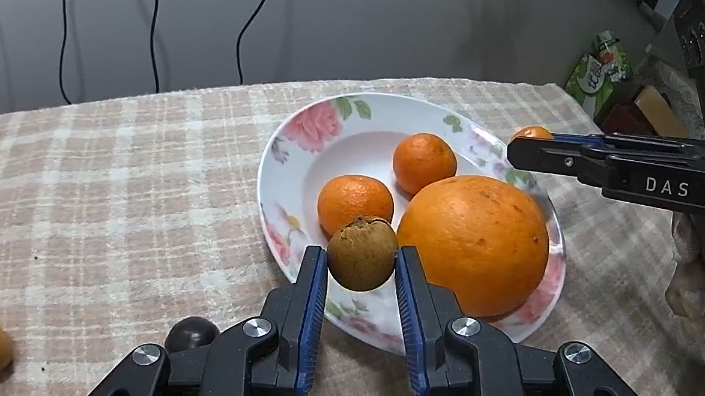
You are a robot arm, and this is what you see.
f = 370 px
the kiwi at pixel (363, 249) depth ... 4.6 in
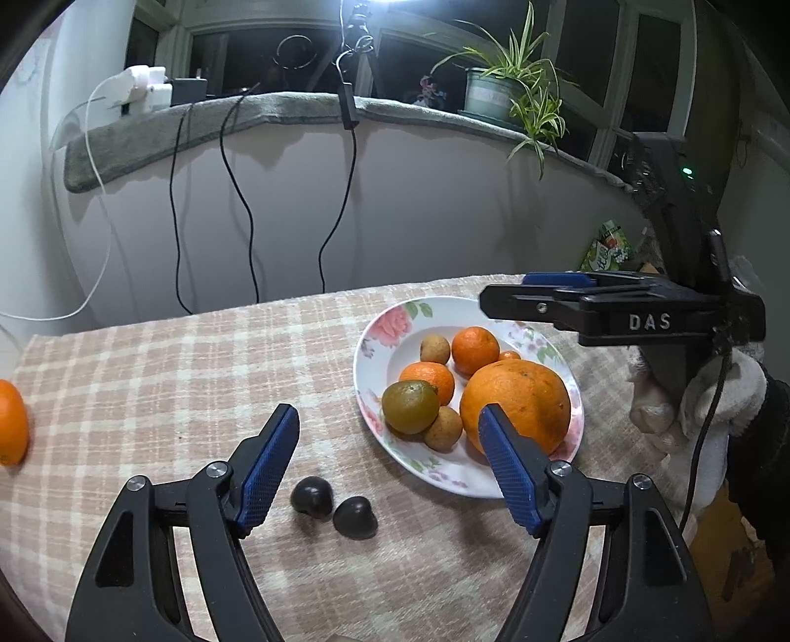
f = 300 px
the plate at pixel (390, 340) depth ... 9.2 in
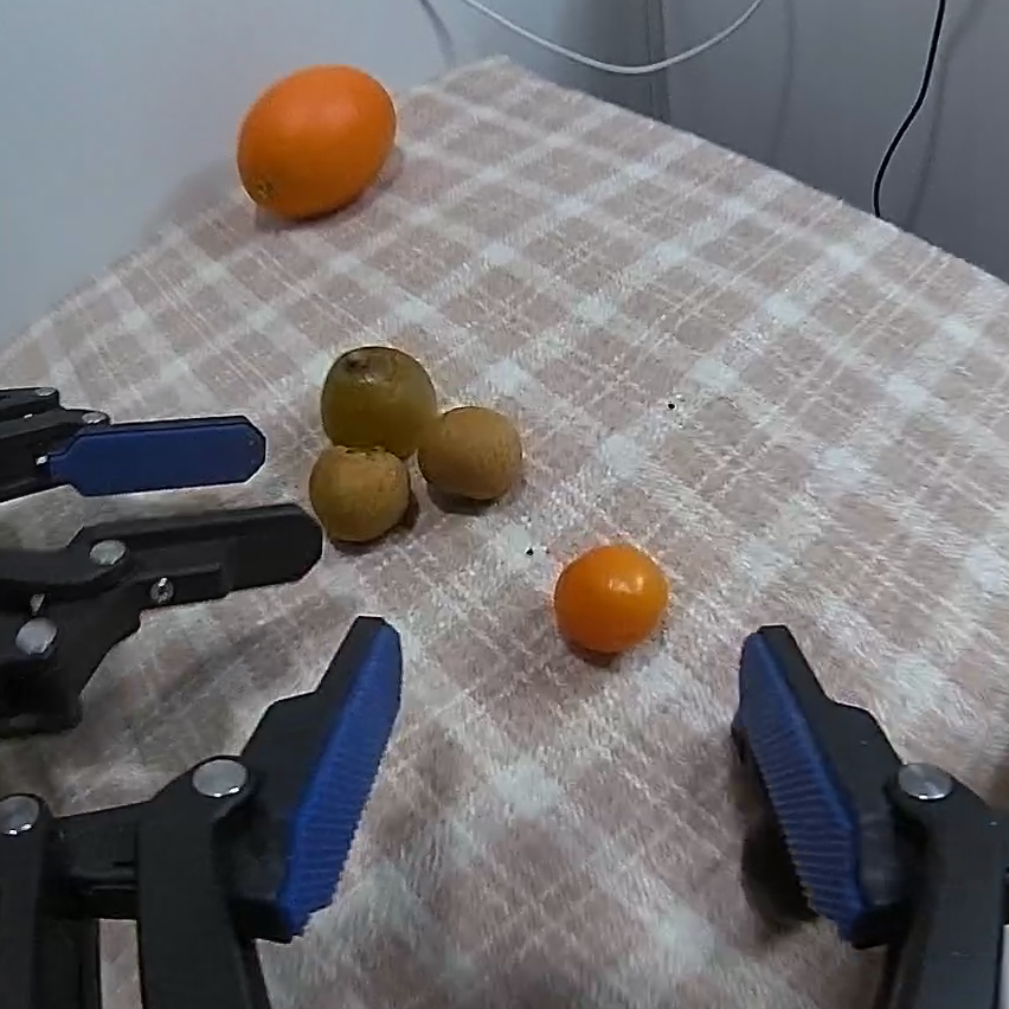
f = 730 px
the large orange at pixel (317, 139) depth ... 10.5 in
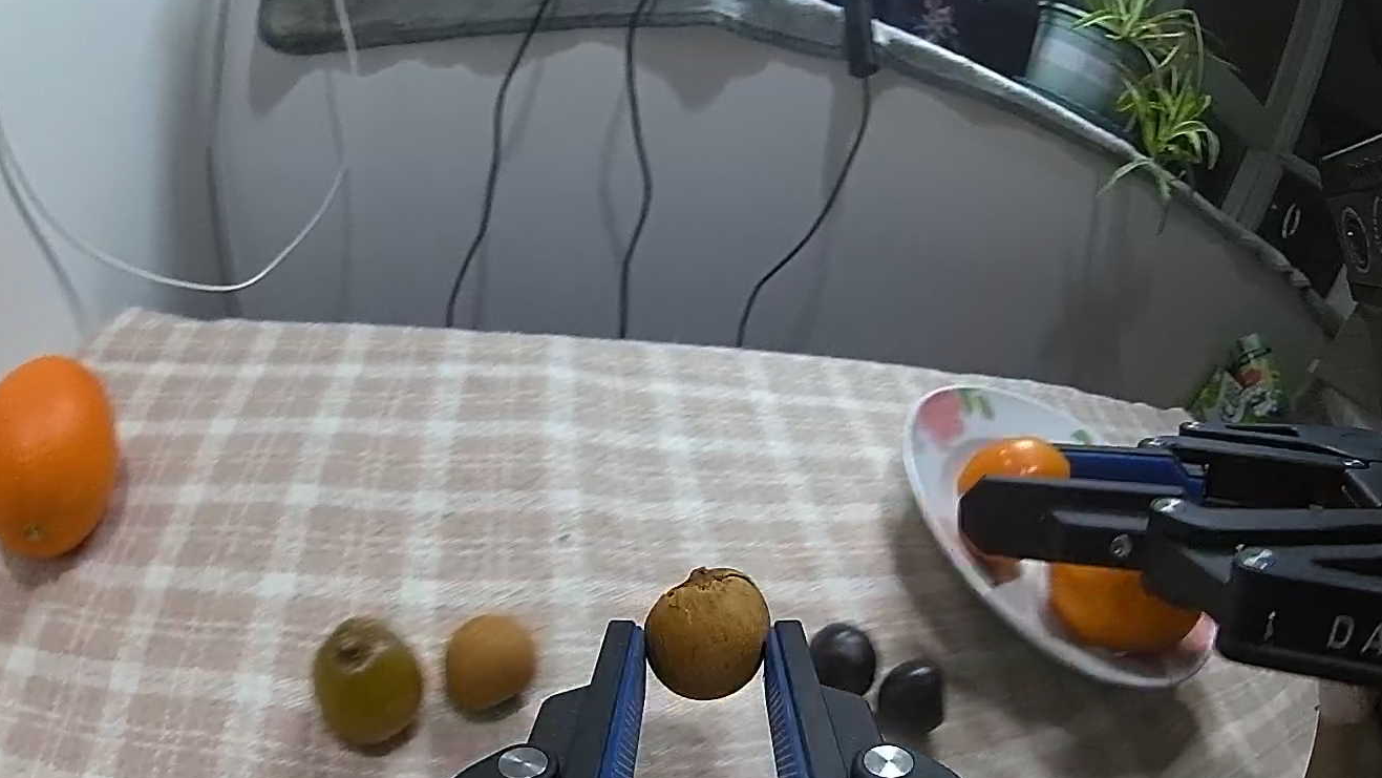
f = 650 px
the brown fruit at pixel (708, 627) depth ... 4.6 in
